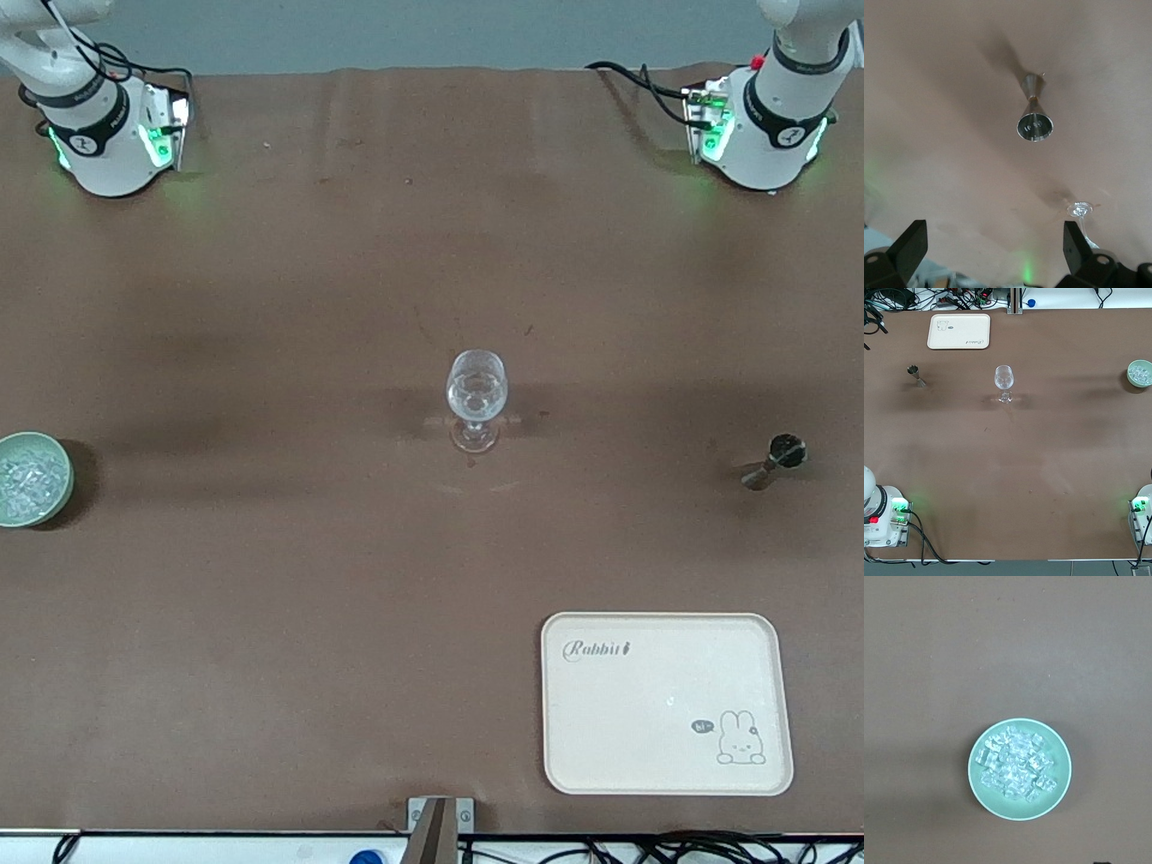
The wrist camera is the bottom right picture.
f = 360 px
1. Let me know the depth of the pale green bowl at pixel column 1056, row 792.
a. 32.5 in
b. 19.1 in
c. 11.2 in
b
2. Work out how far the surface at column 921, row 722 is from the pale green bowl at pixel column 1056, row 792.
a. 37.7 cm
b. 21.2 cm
b
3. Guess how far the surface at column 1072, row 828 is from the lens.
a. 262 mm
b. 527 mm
b
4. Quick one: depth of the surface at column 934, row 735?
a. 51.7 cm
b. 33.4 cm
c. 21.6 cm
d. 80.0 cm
a
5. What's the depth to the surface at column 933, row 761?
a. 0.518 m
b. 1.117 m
a
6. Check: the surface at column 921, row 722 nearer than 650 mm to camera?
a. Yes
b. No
a
